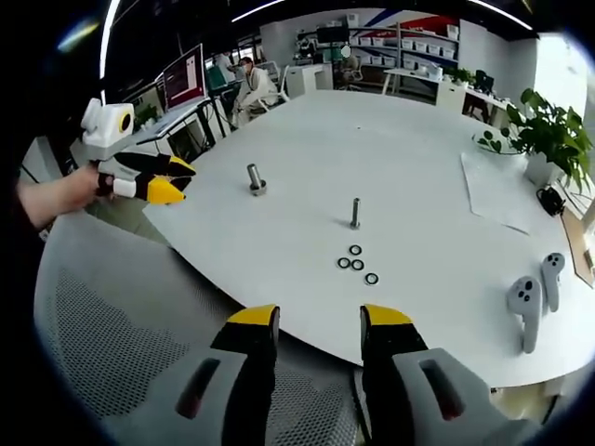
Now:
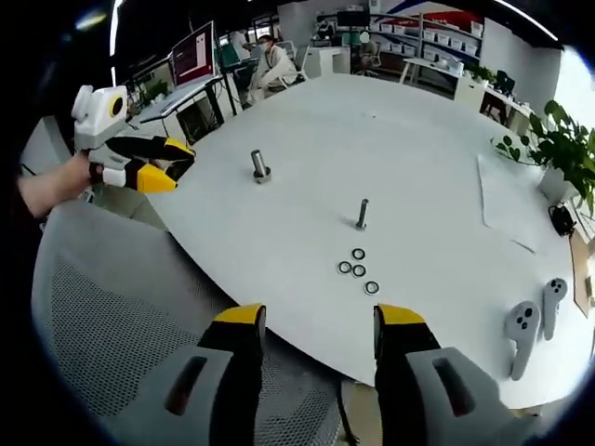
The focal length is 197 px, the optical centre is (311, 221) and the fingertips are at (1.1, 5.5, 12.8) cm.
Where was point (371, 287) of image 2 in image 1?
[371, 278]
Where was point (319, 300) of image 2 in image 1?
[322, 296]
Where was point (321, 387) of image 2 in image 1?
[334, 381]
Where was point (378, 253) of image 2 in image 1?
[375, 247]
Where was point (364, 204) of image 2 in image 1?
[356, 203]
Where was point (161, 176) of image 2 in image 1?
[170, 188]
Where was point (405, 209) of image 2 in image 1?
[395, 207]
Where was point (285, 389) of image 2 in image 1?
[299, 386]
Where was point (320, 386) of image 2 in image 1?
[333, 379]
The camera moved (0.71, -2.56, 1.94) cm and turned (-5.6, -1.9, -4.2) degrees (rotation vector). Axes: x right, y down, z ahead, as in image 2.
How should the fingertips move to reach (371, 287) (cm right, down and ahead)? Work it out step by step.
Same point in image 1: (371, 278)
Lens distortion: small
Corrected for the turn = (371, 278) rotated by (5.6, 1.9, 4.2) degrees = (373, 263)
Shift in y = 263 - 287 = -24 px
Pixels from centre = 263 - 221 = 42 px
Depth = (focal length * move down - pixels from centre * move ahead) / shift = (197 * (-2.56) - 42 * 1.94) / (-24) = (-504.32 - 81.48) / (-24) = -585.8 / (-24) = 24.4 cm
Right of the camera ≈ 8.0 cm
Down from the camera ≈ 8.7 cm
Offset = (right, down, depth) - fingertips = (8.0, 8.7, 24.4) - (1.1, 5.5, 12.8) = (6.9, 3.2, 11.6) cm
Between the fingers? no
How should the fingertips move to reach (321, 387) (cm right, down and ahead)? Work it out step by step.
Same point in image 1: (334, 381)
Lens distortion: too large to triangulate
Depth by eye ≈ 16.3 cm
Right of the camera ≈ 1.1 cm
Down from the camera ≈ 18.8 cm
Offset = (right, down, depth) - fingertips = (1.1, 18.8, 16.3) - (1.1, 5.5, 12.8) = (0.0, 13.3, 3.5) cm
Between the fingers? no
